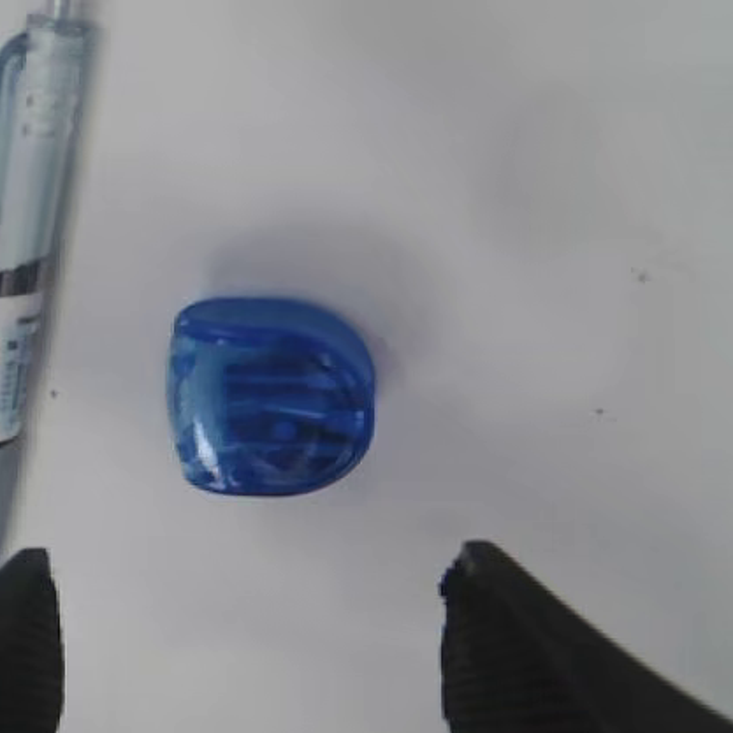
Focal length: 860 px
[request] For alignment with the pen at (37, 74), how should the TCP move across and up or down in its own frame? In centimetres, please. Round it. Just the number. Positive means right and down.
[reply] (-3, -6)
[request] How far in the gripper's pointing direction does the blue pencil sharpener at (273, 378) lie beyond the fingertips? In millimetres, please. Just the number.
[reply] 44
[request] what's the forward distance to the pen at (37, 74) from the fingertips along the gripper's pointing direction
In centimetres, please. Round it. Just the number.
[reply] 6
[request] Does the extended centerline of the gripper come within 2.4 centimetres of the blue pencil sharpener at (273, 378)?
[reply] Yes
